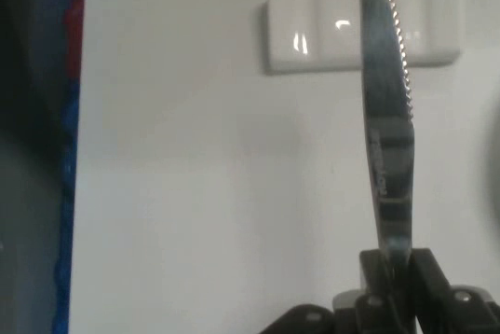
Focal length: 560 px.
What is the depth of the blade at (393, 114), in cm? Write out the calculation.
Actual span ≈ 1.3 cm
Opposite edges: (364, 117), (410, 113)
Span in the image = √((410 - 364)² + (117 - 113)²) = 46 px
Depth = focal length · actual span / span in the image = 560 · 1.3 / 46 = 15.8 cm
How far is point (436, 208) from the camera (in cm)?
30.2
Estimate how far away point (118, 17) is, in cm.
33.1
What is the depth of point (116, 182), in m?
0.321
